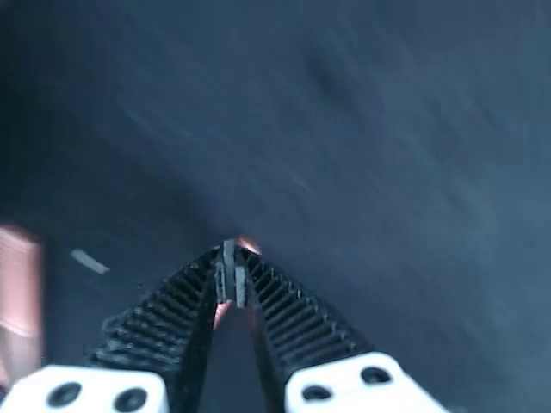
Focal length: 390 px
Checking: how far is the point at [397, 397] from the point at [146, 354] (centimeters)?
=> 5.0
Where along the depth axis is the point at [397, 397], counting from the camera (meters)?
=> 0.071
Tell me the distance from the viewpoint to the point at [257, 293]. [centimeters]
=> 10.6
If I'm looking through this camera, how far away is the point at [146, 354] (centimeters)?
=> 8.2
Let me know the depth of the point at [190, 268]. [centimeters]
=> 11.2
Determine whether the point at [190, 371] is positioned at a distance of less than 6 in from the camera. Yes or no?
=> Yes.
